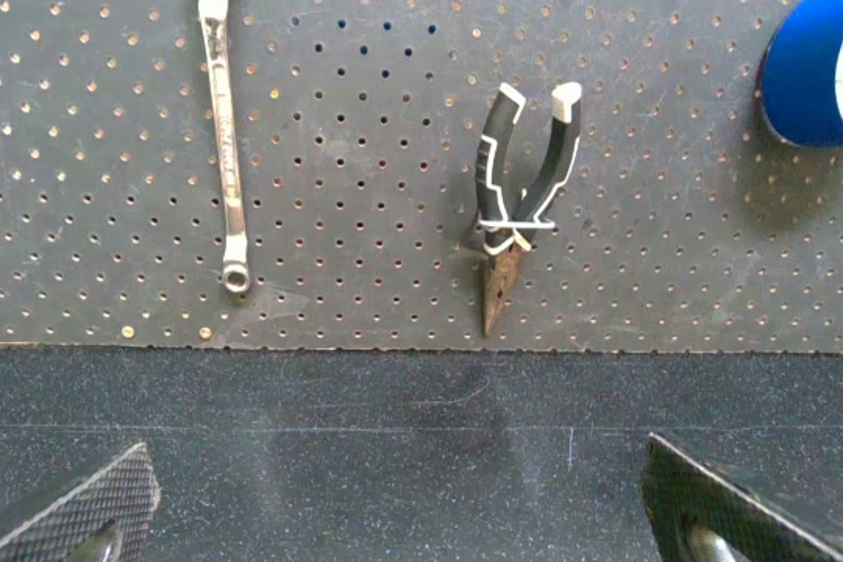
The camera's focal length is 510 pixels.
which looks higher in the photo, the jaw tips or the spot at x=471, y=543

The jaw tips

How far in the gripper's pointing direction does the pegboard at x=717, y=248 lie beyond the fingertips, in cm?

26.4 cm

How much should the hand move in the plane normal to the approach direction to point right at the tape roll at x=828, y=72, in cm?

Right 22.8 cm / up 5.4 cm

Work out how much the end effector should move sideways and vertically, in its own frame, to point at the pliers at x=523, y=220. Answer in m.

Right 0.067 m / down 0.026 m

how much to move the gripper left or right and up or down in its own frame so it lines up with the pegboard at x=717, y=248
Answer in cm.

Right 21.2 cm / down 6.0 cm

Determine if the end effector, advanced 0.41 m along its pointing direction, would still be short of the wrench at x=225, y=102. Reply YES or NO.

NO

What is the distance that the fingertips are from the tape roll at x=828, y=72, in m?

0.338 m

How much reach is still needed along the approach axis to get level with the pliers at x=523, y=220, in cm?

21.6 cm

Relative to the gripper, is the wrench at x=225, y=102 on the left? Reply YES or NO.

YES

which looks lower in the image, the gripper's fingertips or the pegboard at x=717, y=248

The gripper's fingertips

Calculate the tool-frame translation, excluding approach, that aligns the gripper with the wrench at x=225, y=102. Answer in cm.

Left 10.6 cm / up 3.8 cm

